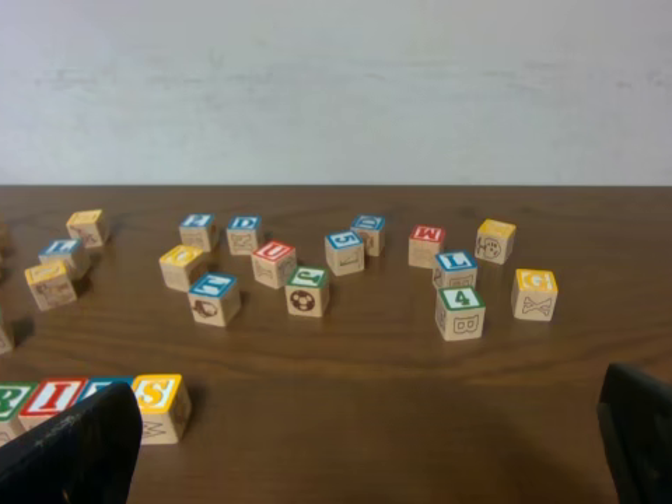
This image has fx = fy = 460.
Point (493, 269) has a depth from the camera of 0.43 m.
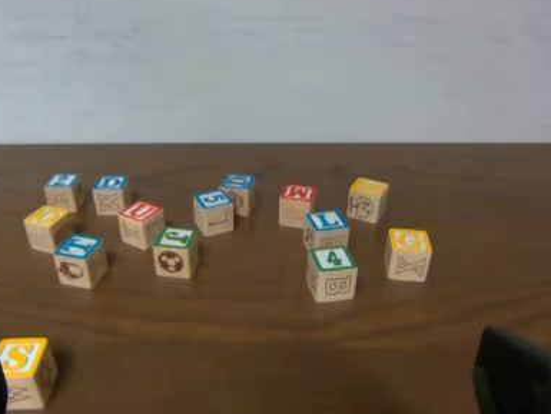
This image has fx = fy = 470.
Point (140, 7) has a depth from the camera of 0.53 m.
